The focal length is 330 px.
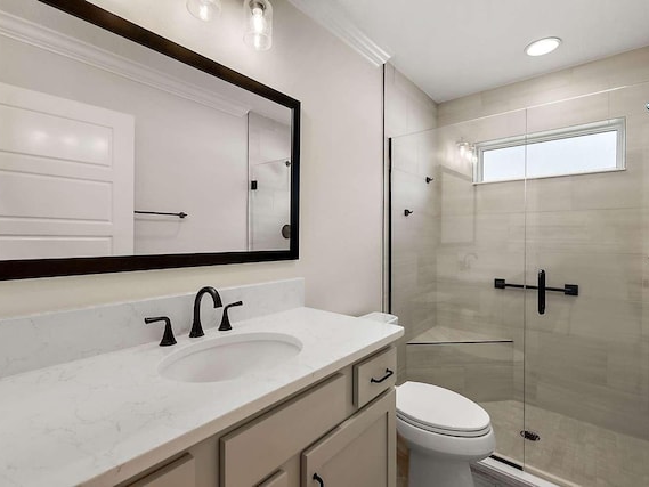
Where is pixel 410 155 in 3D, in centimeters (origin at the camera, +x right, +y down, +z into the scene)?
(61, -62, 231)

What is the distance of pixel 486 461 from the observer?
1.76m

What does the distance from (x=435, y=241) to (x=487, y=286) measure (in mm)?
475

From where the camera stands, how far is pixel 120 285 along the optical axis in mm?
1020

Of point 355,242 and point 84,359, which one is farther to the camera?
point 355,242

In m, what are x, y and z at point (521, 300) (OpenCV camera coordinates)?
(1.31, 0.38, 2.13)

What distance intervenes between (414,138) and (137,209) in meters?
1.88

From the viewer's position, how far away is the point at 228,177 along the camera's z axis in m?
1.28

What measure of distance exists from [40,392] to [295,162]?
3.83 feet

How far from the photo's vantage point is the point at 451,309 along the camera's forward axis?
238cm

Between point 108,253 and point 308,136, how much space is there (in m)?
1.02

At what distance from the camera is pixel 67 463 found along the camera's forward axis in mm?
489

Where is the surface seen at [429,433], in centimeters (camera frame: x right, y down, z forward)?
(44, 79, 135)

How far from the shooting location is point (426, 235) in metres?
2.39

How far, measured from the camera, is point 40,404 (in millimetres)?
676

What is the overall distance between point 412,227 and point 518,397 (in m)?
1.29

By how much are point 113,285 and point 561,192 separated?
2405 millimetres

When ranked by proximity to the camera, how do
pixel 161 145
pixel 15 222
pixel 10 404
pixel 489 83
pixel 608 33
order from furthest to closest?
pixel 489 83 > pixel 608 33 > pixel 161 145 > pixel 15 222 > pixel 10 404

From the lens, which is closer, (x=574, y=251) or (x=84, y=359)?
(x=84, y=359)

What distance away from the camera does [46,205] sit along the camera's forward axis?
0.88 metres

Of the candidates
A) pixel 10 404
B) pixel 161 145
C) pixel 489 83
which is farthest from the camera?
pixel 489 83

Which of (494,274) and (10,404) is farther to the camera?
(494,274)

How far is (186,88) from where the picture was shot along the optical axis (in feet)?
3.83
